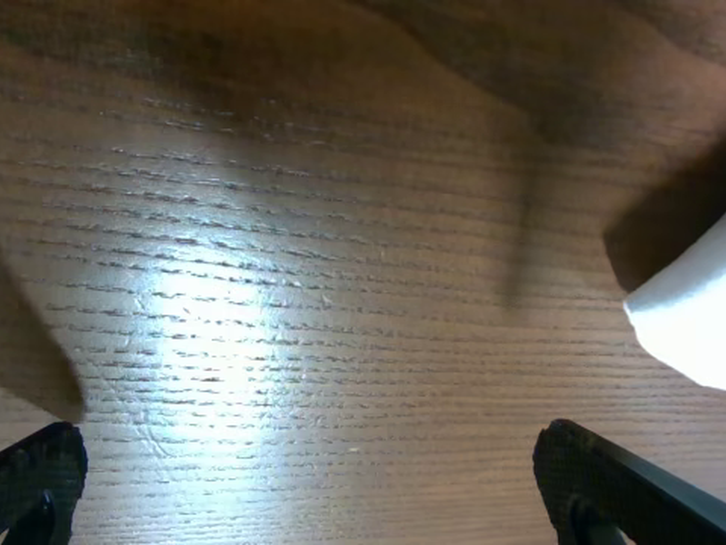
How far away from the viewer does the white fabric near (710, 311) sit (cm)? Return JSON.
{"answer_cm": 10.4}
What horizontal-and-vertical displacement aligns the gripper with the white fabric near (710, 311) (cm)? Return JSON. Positive means left and down.
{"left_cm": -8.6, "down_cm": -1.9}
